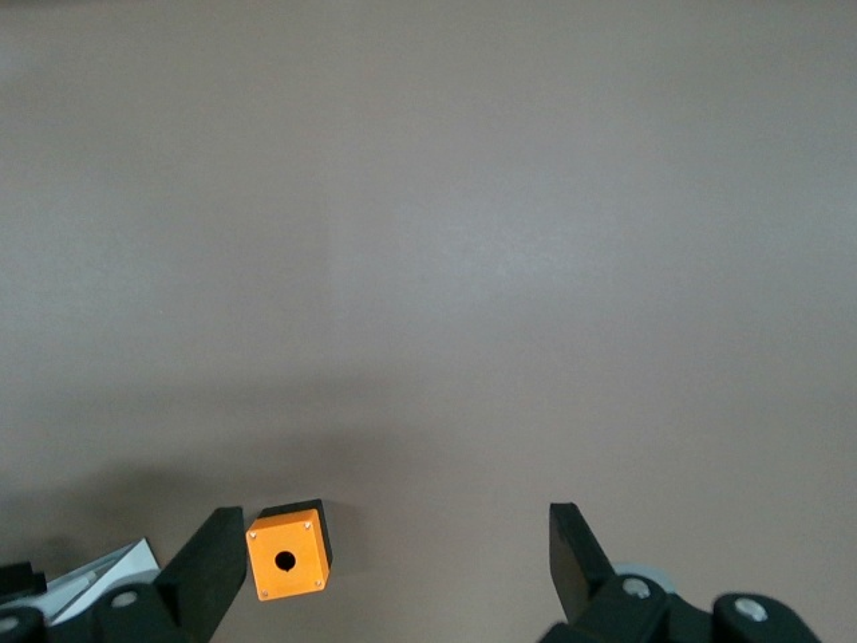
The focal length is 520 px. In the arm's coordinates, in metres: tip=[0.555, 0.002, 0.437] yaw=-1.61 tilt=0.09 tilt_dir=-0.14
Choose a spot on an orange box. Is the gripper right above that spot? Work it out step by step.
Orange box: at (287, 539)
Spot straight below the gripper: (415, 364)
Offset right in the picture ≈ -0.138 m
Offset up in the picture ≈ -0.181 m
Picture right, in the arm's axes = (cos(yaw), sin(yaw)) = (cos(-1.61), sin(-1.61)) = (-0.039, -0.999)
Picture up, in the arm's axes = (-sin(yaw), cos(yaw)) = (0.999, -0.039)
Move = offset right × picture right + offset up × picture up = -0.138 × (-0.039, -0.999) + (-0.181) × (0.999, -0.039) = (-0.175, 0.145) m
Target = tip + move = (0.555, 0.002) + (-0.175, 0.145) = (0.380, 0.147) m
Length of the move = √((-0.175)² + 0.145²) = 0.227 m
Lined up (within 0.02 m)? 0.227 ≥ 0.02, so no
